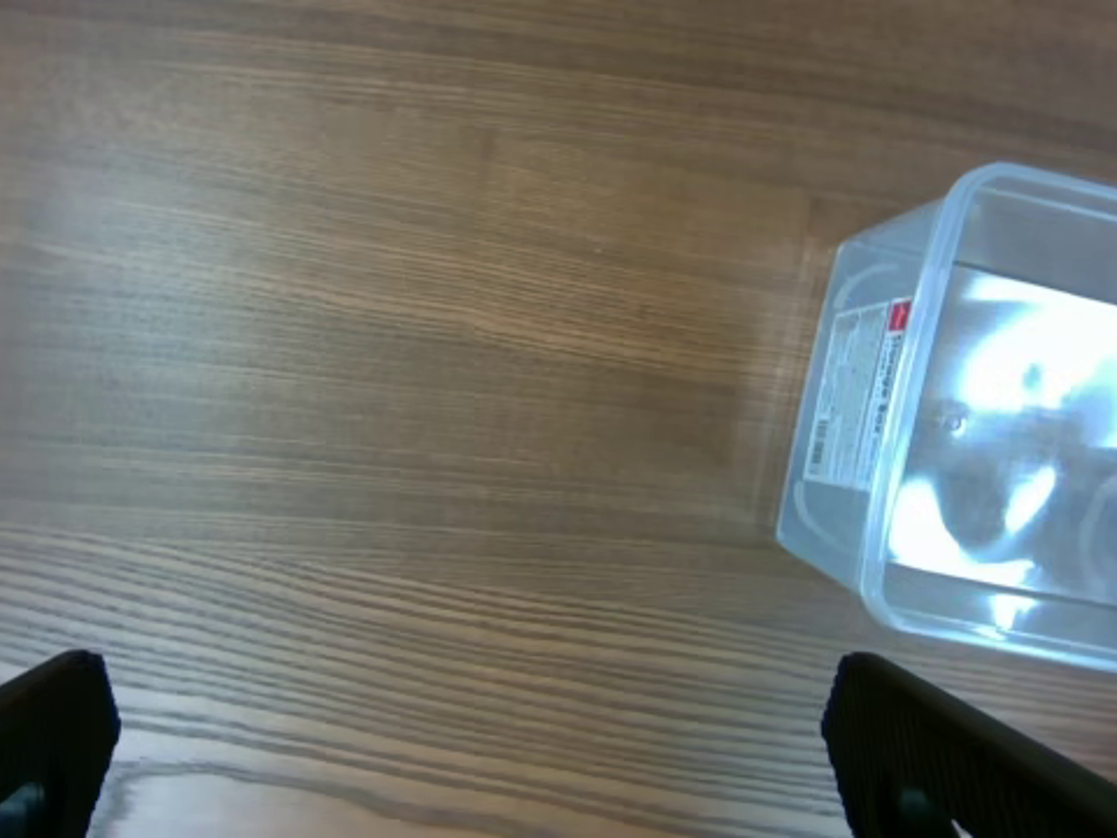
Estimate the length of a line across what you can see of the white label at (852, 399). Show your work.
Actual size ~ 8.2 cm
Edges: (835, 485), (873, 305)
Apparent size = sqrt((873 - 835)**2 + (485 - 305)**2) = 184 px
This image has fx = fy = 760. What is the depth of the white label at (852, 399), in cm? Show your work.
Distance from the camera = focal length * actual size / apparent size = 760 * 8.2 / 184 = 33.9 cm
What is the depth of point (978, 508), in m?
0.397
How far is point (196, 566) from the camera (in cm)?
36.3
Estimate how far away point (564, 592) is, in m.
0.379
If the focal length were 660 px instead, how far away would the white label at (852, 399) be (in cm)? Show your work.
Distance from the camera = focal length * actual size / apparent size = 660 * 8.2 / 184 = 29.4 cm
